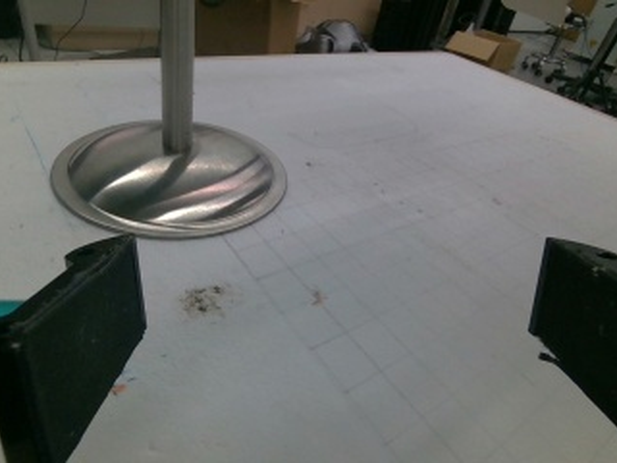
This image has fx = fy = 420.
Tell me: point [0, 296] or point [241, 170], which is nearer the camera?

point [0, 296]

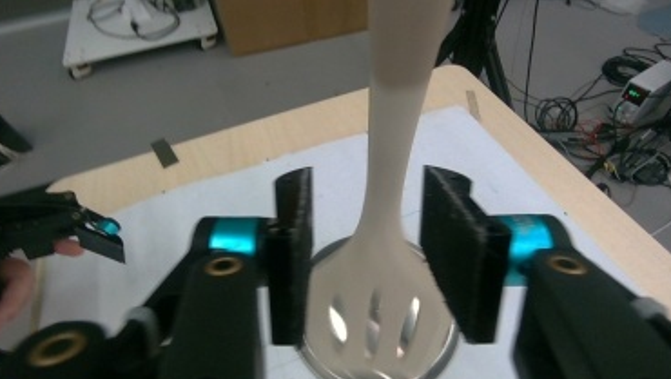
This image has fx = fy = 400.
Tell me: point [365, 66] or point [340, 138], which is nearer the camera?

point [340, 138]

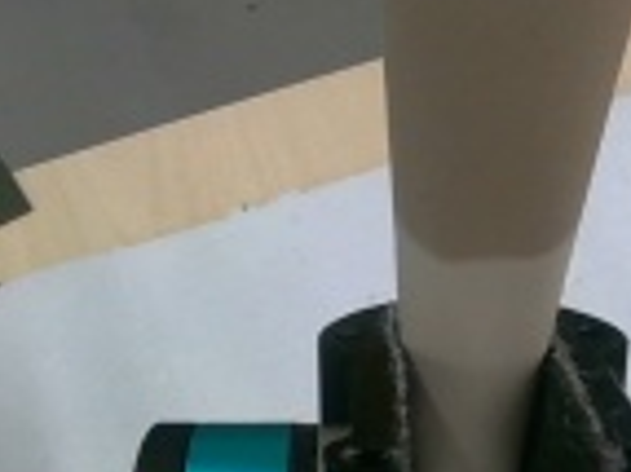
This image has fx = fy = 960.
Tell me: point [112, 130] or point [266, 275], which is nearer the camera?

point [266, 275]

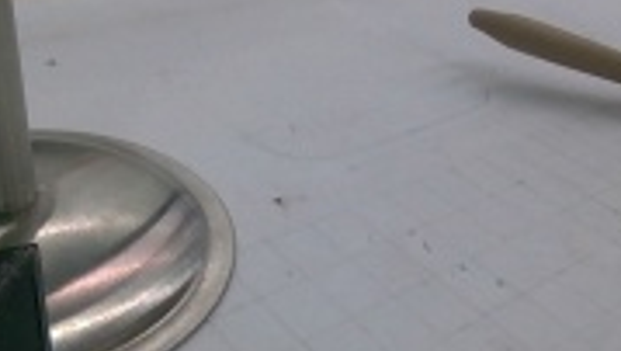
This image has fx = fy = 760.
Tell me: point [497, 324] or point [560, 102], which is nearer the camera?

point [497, 324]

